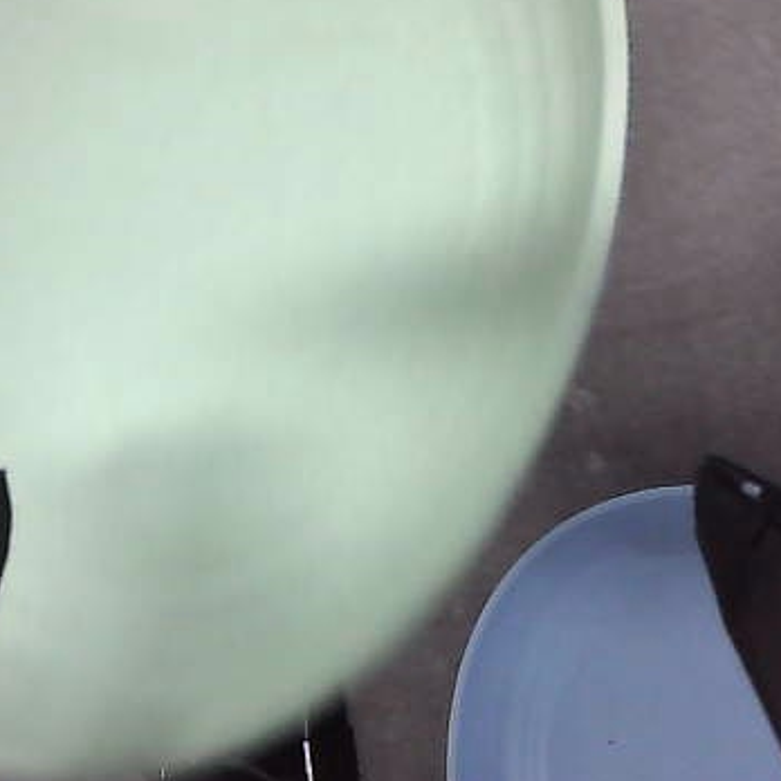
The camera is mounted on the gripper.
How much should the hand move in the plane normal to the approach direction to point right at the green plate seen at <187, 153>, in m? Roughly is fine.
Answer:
0.04 m left / 0.02 m up
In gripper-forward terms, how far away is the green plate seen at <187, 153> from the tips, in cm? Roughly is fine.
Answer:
about 10 cm
